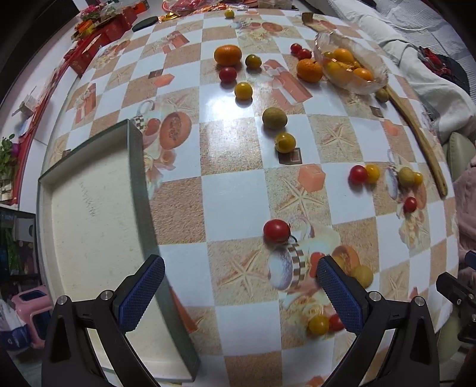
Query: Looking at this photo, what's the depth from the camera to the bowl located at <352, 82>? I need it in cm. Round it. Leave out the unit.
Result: 16
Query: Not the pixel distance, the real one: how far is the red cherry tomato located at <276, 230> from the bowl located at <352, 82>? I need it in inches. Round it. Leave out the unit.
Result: 8
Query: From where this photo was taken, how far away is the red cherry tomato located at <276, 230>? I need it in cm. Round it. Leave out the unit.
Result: 15
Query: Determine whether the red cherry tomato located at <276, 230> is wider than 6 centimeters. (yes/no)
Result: no
